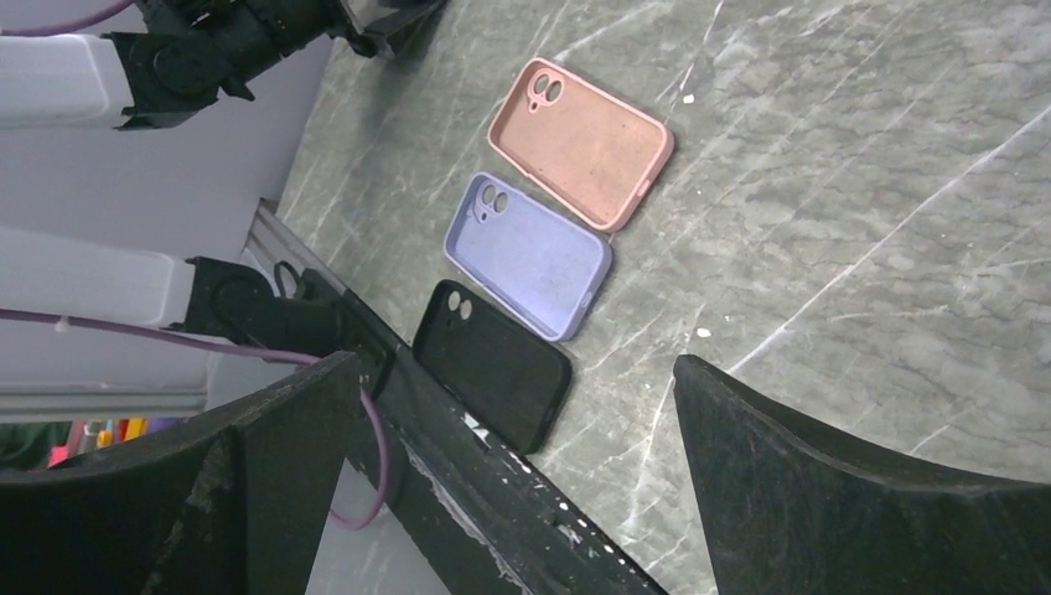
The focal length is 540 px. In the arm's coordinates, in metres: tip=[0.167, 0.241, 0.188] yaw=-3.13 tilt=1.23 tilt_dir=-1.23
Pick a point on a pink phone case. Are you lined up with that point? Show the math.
Pink phone case: at (585, 145)
Where the gripper would land, going straight down: (751, 389)
Offset right in the image ~ -0.095 m
Offset up in the image ~ 0.168 m
Image right, in the arm's axes = (cos(yaw), sin(yaw)) = (cos(-3.13), sin(-3.13)) = (-1.000, -0.012)
Image up, in the arm's axes = (-sin(yaw), cos(yaw)) = (0.012, -1.000)
Move = offset right * image right + offset up * image up = -0.095 * (-1.000, -0.012) + 0.168 * (0.012, -1.000) = (0.097, -0.167) m
Target = tip + move = (0.167, 0.241) + (0.097, -0.167) = (0.264, 0.074) m
Distance to move = sqrt(0.097**2 + (-0.167)**2) = 0.193 m
Lined up (within 0.02 m)? 0.193 >= 0.02, so no
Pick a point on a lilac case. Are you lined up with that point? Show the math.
Lilac case: at (534, 259)
Where the gripper would land, going straight down: (751, 389)
Offset right in the image ~ -0.143 m
Offset up in the image ~ 0.097 m
Image right, in the arm's axes = (cos(yaw), sin(yaw)) = (cos(-3.13), sin(-3.13)) = (-1.000, -0.012)
Image up, in the arm's axes = (-sin(yaw), cos(yaw)) = (0.012, -1.000)
Move = offset right * image right + offset up * image up = -0.143 * (-1.000, -0.012) + 0.097 * (0.012, -1.000) = (0.144, -0.095) m
Target = tip + move = (0.167, 0.241) + (0.144, -0.095) = (0.311, 0.146) m
Distance to move = sqrt(0.144**2 + (-0.095)**2) = 0.173 m
Lined up (within 0.02 m)? 0.173 >= 0.02, so no
